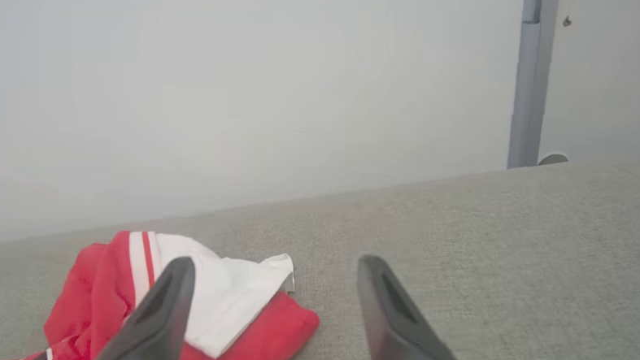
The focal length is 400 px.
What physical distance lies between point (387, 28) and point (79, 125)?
0.41 meters

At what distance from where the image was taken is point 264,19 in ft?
1.55

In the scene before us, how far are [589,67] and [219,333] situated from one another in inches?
22.40

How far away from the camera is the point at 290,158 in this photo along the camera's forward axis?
54.9 cm

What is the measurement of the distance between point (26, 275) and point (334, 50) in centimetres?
41.3

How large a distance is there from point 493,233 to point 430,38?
11.28 inches

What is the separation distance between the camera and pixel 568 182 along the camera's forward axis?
0.36m

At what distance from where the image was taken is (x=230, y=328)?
0.20 meters

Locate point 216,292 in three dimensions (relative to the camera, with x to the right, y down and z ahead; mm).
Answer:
(-57, 62, 214)

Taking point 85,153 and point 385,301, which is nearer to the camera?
point 385,301

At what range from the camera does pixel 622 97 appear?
57.1 centimetres

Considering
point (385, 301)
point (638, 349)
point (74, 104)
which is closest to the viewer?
point (385, 301)

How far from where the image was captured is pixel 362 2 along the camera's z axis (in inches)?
18.82

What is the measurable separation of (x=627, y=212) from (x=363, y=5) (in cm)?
32.8

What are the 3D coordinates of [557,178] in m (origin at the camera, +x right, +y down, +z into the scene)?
(0.201, -0.001, 0.370)

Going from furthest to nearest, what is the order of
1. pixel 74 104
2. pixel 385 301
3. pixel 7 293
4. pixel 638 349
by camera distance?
pixel 74 104 → pixel 7 293 → pixel 638 349 → pixel 385 301

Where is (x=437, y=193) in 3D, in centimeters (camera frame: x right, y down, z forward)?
(10.2, 1.2, 37.0)

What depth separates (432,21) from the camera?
498mm

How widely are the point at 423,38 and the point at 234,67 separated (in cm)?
22.8

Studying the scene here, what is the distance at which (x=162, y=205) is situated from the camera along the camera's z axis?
1.831ft

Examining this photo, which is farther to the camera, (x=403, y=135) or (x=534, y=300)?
(x=403, y=135)

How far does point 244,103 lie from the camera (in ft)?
1.68
